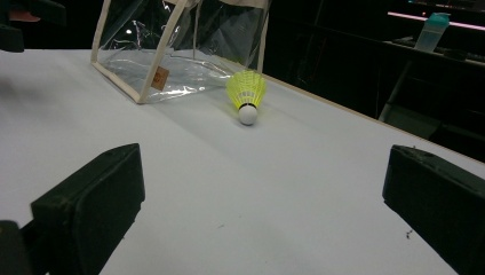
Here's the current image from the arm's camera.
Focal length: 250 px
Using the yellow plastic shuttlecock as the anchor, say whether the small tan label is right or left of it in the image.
left
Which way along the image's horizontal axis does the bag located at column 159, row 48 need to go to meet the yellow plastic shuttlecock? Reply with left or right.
right
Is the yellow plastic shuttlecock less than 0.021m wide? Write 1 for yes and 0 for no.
0
